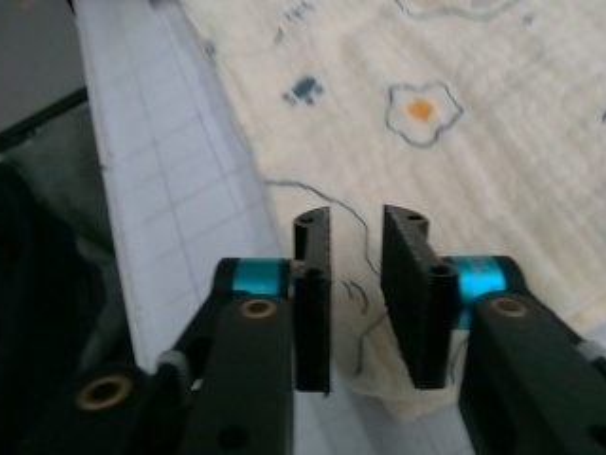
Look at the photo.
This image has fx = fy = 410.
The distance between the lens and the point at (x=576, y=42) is 0.14 meters.
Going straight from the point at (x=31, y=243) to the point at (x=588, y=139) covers 0.30 meters.
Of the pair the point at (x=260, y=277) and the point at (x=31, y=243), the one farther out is the point at (x=31, y=243).
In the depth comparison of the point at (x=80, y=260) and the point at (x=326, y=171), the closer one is the point at (x=326, y=171).
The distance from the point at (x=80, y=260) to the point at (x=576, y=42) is 0.30 meters.
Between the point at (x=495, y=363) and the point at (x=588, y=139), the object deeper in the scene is the point at (x=588, y=139).
